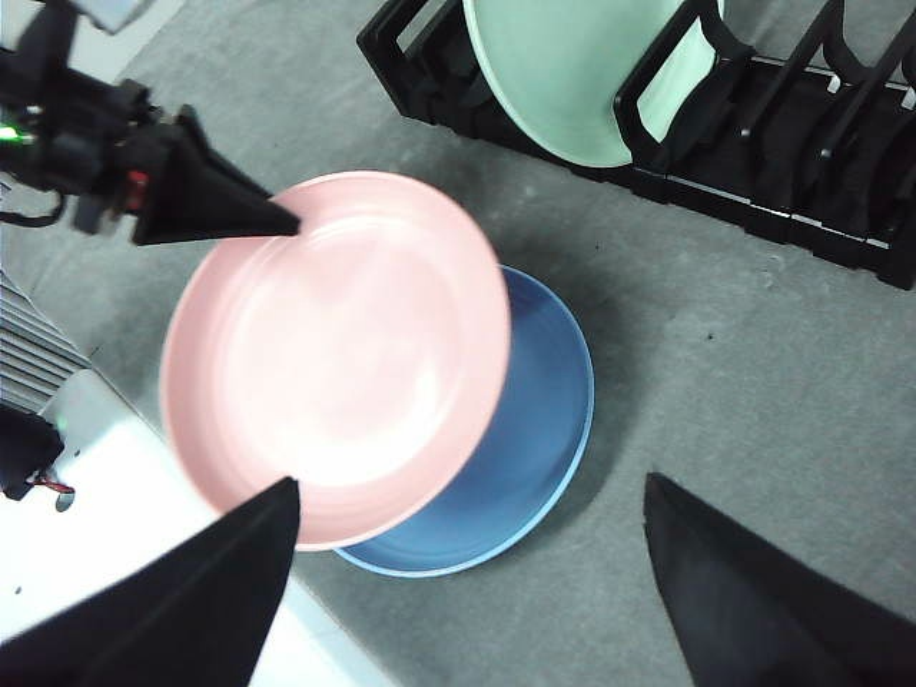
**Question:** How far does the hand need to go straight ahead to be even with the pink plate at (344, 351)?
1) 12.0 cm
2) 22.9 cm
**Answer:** 2

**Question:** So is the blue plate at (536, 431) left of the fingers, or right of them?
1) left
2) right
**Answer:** 2

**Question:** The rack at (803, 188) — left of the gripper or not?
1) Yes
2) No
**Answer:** 2

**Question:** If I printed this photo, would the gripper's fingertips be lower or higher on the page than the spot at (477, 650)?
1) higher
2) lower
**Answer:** 1

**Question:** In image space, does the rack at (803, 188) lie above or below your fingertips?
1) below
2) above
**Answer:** 2

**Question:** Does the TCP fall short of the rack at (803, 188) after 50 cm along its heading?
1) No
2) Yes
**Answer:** 1

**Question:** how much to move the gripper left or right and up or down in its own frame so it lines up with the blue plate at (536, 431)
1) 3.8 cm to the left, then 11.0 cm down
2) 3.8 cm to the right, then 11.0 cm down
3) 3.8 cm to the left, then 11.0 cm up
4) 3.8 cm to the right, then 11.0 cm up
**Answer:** 2

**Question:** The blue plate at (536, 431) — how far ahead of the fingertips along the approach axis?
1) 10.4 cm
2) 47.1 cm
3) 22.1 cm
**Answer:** 3

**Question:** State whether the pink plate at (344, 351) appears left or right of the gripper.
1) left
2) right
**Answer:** 1

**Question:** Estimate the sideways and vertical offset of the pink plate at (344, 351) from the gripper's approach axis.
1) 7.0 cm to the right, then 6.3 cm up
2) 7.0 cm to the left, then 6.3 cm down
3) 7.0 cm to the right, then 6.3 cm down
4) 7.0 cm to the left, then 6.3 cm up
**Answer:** 2

